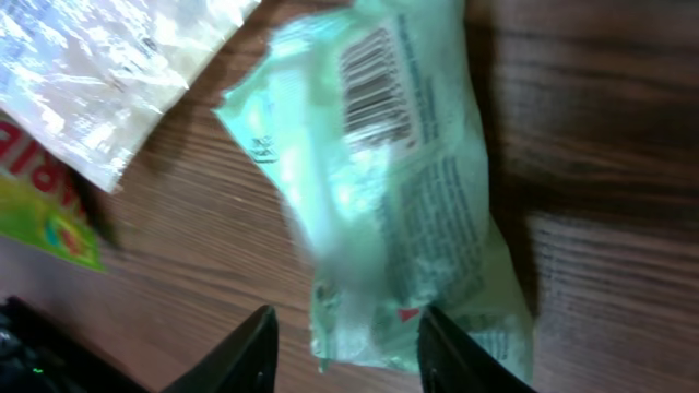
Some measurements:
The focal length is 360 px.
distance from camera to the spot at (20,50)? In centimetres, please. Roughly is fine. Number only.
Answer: 12
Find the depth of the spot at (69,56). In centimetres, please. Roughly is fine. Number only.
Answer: 12
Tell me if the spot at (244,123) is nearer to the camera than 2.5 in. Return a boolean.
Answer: False
